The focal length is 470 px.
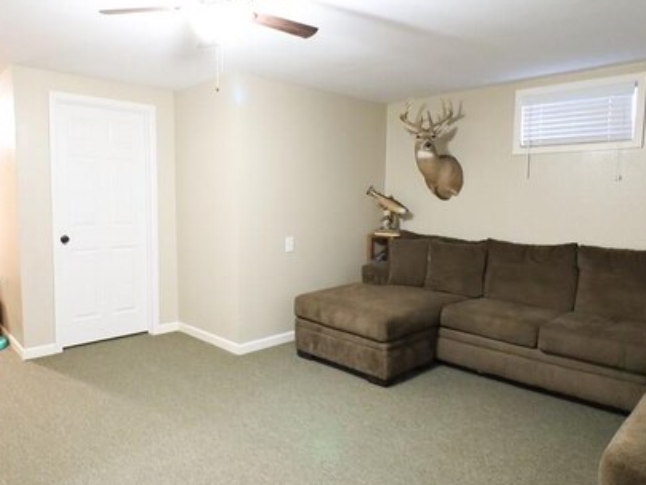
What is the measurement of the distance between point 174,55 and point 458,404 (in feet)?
9.99

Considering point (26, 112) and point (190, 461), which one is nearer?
point (190, 461)

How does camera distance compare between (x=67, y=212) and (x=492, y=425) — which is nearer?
(x=492, y=425)

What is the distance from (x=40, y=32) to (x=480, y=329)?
358 cm

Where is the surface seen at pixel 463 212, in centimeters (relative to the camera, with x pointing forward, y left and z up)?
(470, -131, 29)

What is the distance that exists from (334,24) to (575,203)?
255 cm

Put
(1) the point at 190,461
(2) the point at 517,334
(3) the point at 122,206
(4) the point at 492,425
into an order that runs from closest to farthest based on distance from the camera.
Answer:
1. (1) the point at 190,461
2. (4) the point at 492,425
3. (2) the point at 517,334
4. (3) the point at 122,206

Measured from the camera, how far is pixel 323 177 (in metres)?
4.49

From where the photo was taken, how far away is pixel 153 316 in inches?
170

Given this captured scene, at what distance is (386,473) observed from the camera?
2.33 meters

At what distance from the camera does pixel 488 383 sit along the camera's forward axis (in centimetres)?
357

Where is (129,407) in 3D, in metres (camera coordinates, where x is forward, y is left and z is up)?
(2.80, 1.22, -1.04)

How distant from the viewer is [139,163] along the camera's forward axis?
13.6 ft

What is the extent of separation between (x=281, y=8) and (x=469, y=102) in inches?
103

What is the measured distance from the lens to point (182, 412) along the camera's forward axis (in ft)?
9.16

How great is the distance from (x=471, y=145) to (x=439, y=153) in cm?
30

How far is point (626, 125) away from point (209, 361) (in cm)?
370

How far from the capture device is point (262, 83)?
3871mm

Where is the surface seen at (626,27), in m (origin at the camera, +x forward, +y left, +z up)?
(3.01, -1.76, 1.27)

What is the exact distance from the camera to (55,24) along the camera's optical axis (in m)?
2.53

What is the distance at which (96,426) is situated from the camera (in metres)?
2.54

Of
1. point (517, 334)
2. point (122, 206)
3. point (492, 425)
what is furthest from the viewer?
point (122, 206)
